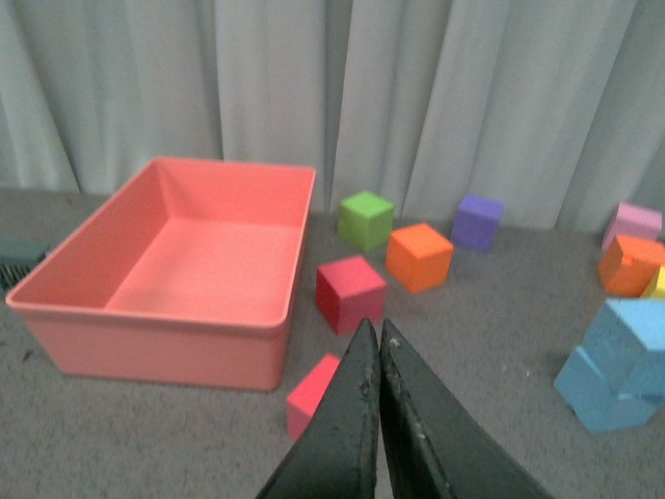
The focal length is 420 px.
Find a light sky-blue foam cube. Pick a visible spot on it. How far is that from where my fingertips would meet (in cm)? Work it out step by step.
Where the fingertips would meet: at (374, 331), depth ≈ 10.2 cm
Light sky-blue foam cube: at (624, 338), depth ≈ 35.0 cm
Ahead = object depth - fingertip depth = 35.0 - 10.2 = 24.8 cm
Right of the fingertips ≈ 24.0 cm
Down from the fingertips ≈ 5.2 cm
Distance = √(ahead² + right² + down²) = √(24.8² + 24.0² + 5.2²) = 34.9 cm
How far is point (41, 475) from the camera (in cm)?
33.0
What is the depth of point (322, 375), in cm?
35.5
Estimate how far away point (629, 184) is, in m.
0.658
